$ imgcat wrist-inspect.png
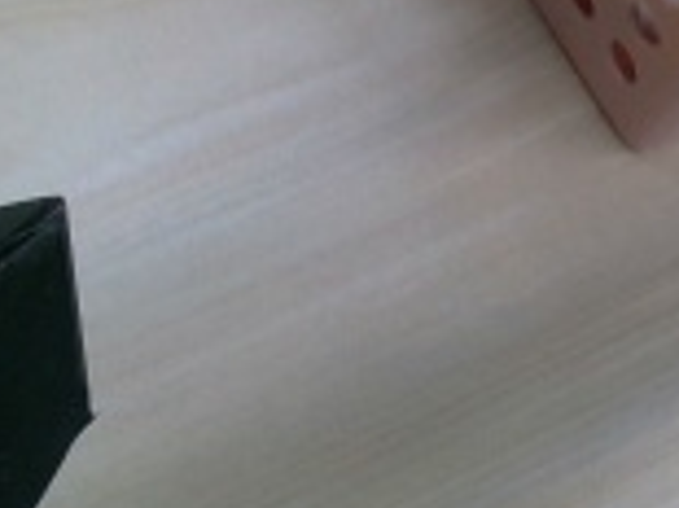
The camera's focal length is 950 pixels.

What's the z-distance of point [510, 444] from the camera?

approximately 0.176m

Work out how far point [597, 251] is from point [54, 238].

approximately 0.124m

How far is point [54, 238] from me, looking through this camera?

approximately 0.087m

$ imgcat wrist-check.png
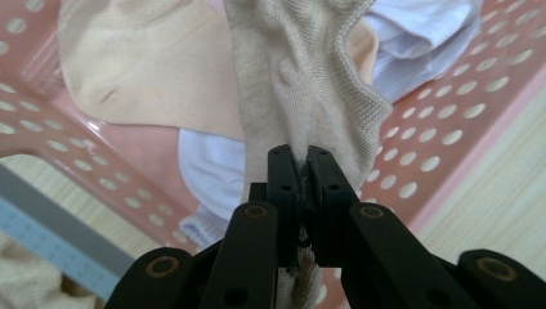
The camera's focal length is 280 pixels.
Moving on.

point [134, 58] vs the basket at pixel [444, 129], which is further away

point [134, 58]

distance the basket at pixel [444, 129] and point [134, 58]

approximately 0.173m

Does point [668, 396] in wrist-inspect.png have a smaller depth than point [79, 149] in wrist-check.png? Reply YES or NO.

NO

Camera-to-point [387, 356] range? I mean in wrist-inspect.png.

approximately 0.180m

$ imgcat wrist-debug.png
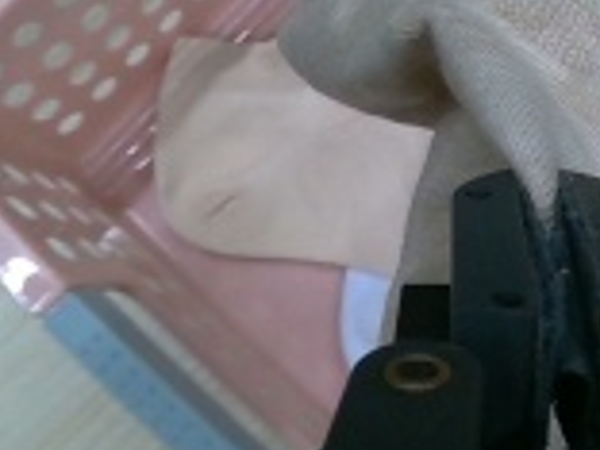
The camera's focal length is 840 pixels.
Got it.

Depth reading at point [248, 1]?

approximately 0.294m

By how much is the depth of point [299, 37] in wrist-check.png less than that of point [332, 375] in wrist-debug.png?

0.158m

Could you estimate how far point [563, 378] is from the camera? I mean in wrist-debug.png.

approximately 0.085m

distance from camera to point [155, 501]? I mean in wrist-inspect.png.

approximately 0.174m

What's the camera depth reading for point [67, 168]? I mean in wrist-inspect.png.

approximately 0.190m

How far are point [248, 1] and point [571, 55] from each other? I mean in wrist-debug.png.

approximately 0.187m

